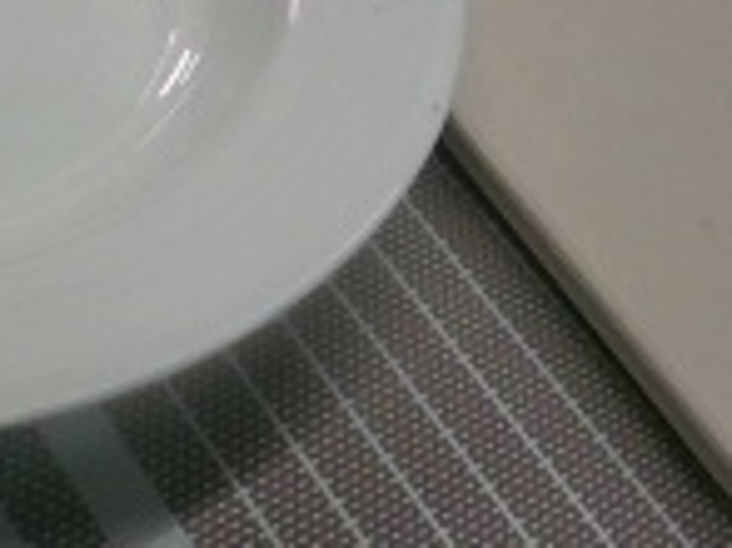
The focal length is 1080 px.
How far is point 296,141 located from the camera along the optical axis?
17.8 centimetres

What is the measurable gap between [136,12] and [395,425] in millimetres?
96

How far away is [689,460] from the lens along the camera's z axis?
0.673 ft

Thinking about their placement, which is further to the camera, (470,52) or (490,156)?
(470,52)

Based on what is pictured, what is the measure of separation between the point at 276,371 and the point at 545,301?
0.057 meters

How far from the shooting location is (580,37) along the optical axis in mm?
253

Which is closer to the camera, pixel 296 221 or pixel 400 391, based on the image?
pixel 296 221

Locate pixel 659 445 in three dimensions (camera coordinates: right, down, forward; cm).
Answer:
(5.2, 3.2, 20.5)

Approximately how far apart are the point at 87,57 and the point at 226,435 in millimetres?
80

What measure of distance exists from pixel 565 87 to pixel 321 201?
93mm

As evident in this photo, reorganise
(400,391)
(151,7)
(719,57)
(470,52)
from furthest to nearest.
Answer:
(719,57)
(470,52)
(151,7)
(400,391)

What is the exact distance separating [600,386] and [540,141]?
5.4 centimetres

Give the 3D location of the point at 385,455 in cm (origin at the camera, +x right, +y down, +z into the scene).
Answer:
(0.3, 3.1, 18.5)

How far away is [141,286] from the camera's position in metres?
0.153

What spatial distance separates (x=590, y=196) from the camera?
22.9 centimetres

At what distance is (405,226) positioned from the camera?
8.43 inches

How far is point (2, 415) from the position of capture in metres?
0.130

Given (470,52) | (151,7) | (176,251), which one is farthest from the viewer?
(470,52)

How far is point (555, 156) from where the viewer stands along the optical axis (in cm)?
23.2

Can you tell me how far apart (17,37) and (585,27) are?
125mm

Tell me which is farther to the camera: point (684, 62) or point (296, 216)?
point (684, 62)

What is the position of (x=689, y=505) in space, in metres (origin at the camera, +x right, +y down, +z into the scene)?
(0.056, 0.041, 0.200)

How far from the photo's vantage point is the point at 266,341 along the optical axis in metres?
0.190
